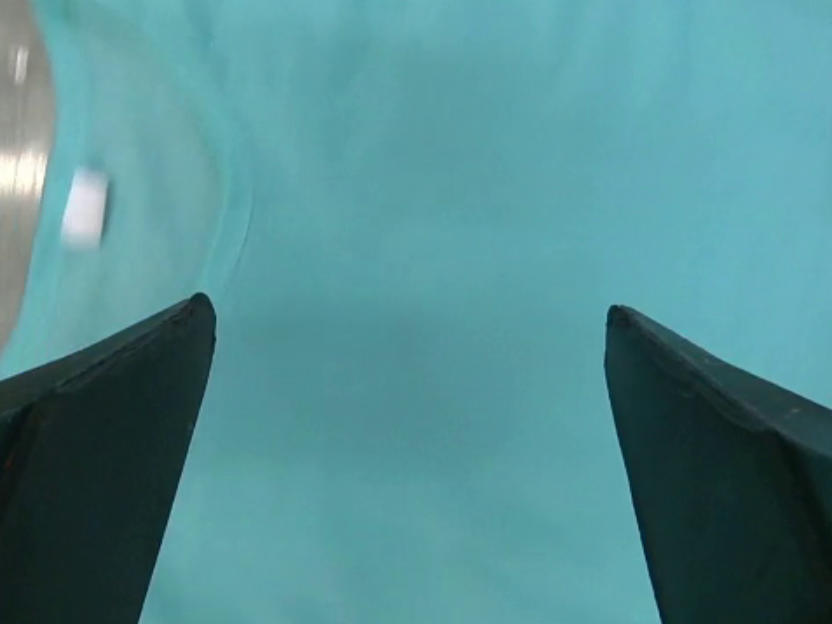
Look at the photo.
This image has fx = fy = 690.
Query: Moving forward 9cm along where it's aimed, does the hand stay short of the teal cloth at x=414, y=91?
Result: Yes
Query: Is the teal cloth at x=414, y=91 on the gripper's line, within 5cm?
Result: No
